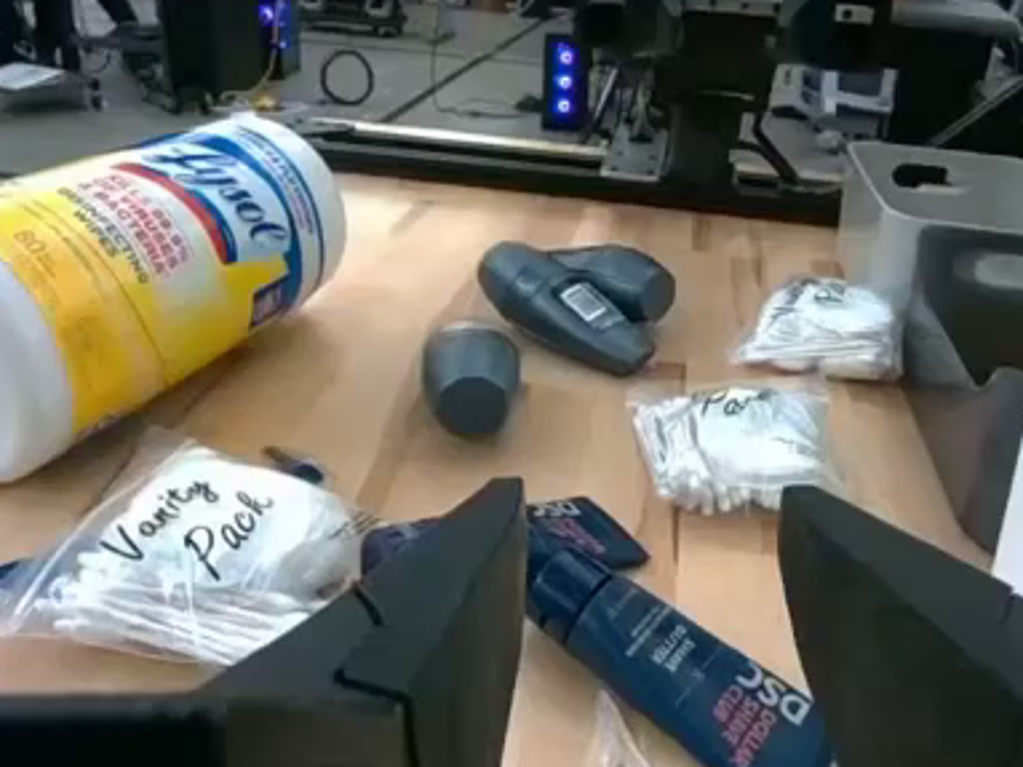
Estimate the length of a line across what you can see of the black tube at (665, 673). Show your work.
Physical span ≈ 3.2 cm
Endpoints: (636, 710), (701, 629)
Apparent span = √((701 − 636)² + (710 − 629)²) = 104 px
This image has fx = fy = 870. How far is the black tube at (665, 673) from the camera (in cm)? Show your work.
Depth = focal length × physical span / apparent span = 870 × 3.2 / 104 = 26.8 cm
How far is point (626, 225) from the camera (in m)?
0.63
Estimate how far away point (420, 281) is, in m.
0.53
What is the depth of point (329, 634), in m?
0.07
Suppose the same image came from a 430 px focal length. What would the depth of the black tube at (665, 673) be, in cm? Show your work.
Depth = focal length × physical span / apparent span = 430 × 3.2 / 104 = 13.2 cm
